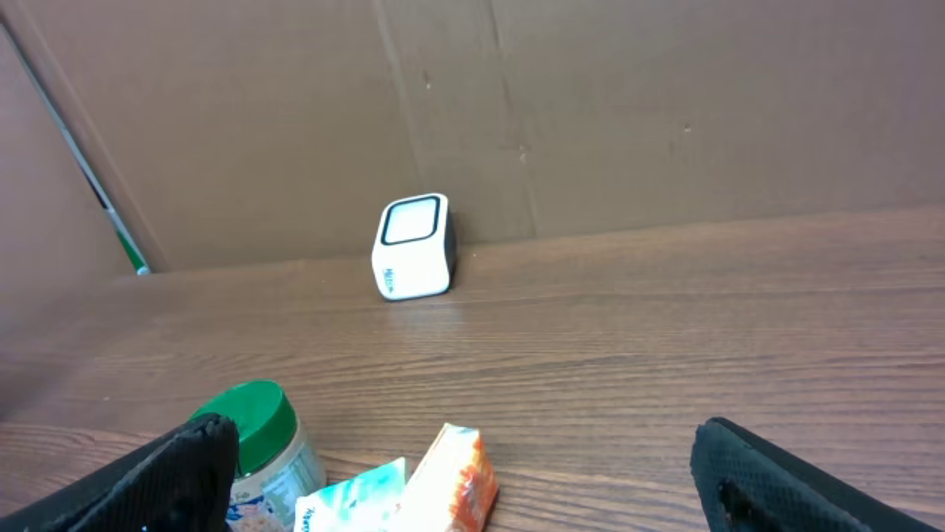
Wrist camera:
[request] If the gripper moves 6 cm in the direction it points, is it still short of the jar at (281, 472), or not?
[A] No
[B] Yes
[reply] [B]
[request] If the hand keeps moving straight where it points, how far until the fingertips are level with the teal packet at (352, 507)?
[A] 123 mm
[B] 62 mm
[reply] [A]
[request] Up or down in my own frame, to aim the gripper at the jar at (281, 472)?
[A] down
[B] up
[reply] [A]
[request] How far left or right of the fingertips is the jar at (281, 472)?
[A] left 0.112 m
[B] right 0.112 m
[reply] [A]
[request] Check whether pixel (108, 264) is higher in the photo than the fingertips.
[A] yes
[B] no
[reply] [A]
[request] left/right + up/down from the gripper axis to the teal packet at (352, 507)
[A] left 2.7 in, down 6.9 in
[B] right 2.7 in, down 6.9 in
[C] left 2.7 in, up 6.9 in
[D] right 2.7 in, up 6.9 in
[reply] [A]
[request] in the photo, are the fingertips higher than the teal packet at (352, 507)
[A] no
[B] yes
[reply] [B]
